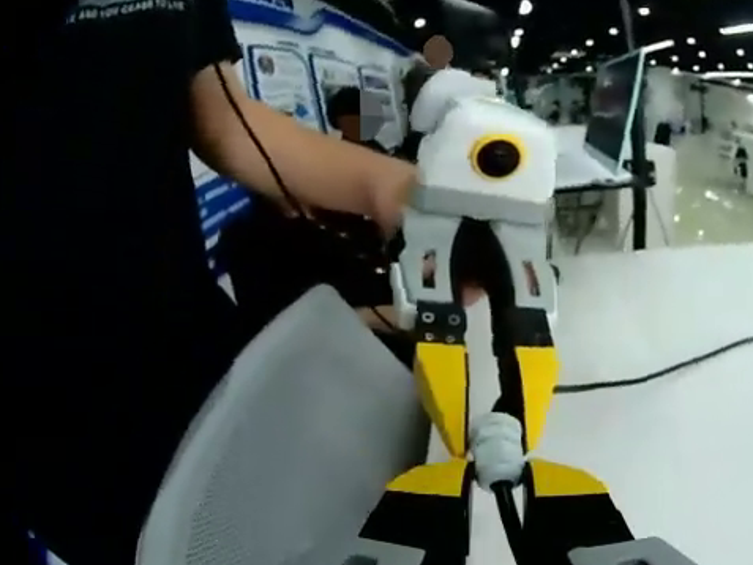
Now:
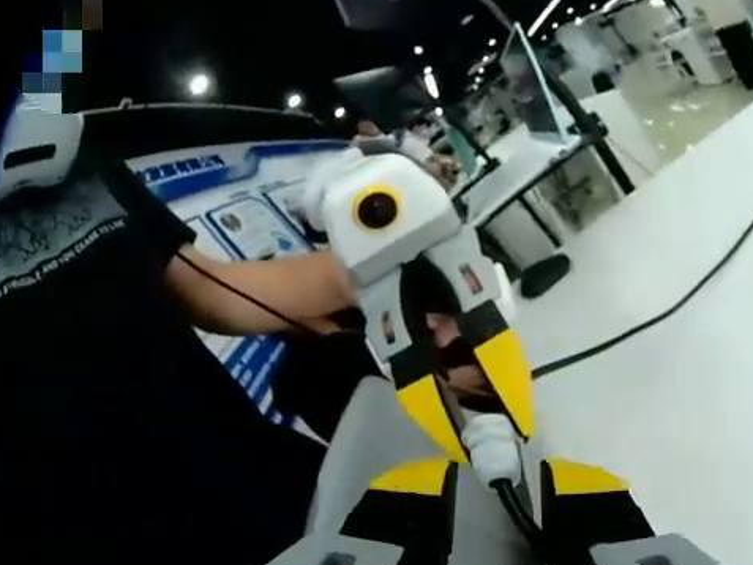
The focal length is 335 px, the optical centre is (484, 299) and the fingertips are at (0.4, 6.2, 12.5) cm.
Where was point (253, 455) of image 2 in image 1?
[184, 308]
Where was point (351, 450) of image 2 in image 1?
[275, 348]
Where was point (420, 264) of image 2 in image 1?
[482, 229]
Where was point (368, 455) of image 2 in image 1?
[290, 362]
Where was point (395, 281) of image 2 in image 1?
[451, 228]
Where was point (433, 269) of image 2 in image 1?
[495, 242]
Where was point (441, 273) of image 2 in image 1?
[502, 252]
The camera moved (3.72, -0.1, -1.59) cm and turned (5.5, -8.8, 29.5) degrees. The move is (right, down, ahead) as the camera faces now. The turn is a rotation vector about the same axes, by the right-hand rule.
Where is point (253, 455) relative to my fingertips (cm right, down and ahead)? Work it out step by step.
Same point in image 1: (184, 308)
Lens distortion: too large to triangulate
Depth by eye: about 22.8 cm
Right of the camera: about -21.2 cm
Down from the camera: about 14.3 cm
Offset = (right, down, depth) - fingertips = (-21.2, 14.3, 22.8) - (0.4, 6.2, 12.5) = (-21.6, 8.1, 10.3) cm
Between the fingers? no
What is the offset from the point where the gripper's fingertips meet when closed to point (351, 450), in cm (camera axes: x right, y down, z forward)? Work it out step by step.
Same point in image 1: (275, 348)
Lens distortion: significant, but it mostly cancels in the depth
Without the rotation = (275, 348) rotated by (-5.5, 8.8, -29.5) degrees = (389, 456)
Disparity in x = 389 - 351 = 38 px
Pixels from centre = 389 - 484 = -95 px
Depth = (focal length * move right - pixels from centre * move ahead) / disparity = (335 * 3.72 - (-95) * (-1.59)) / 38 = (1246.2 - 151.05) / 38 = 1095.15 / 38 = 28.8 cm
Right of the camera: about -13.2 cm
Down from the camera: about 14.9 cm
Offset = (right, down, depth) - fingertips = (-13.2, 14.9, 28.8) - (0.4, 6.2, 12.5) = (-13.6, 8.7, 16.3) cm
Between the fingers? no
